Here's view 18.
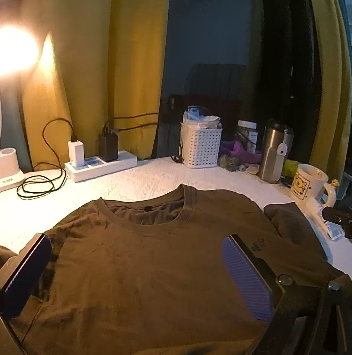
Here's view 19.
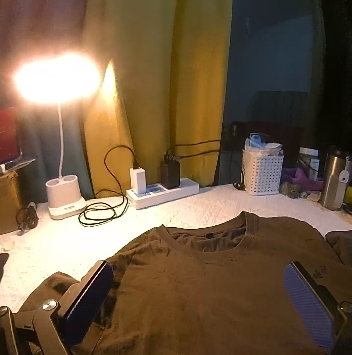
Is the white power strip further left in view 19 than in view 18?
no

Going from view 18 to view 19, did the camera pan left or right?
left

